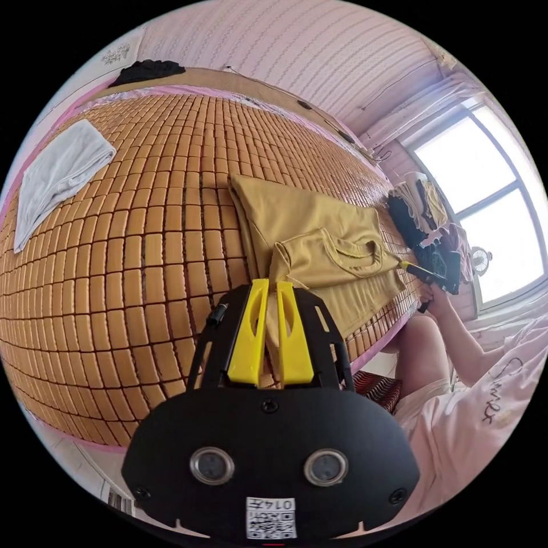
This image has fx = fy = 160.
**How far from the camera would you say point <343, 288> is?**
27.1 cm or so.

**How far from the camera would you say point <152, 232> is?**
14.6 cm or so.

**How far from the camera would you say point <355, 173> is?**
55.7 cm or so.

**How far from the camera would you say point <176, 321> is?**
14.1 cm or so.

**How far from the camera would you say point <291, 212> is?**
26.0 cm or so.

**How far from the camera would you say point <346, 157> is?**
60.1 cm or so.

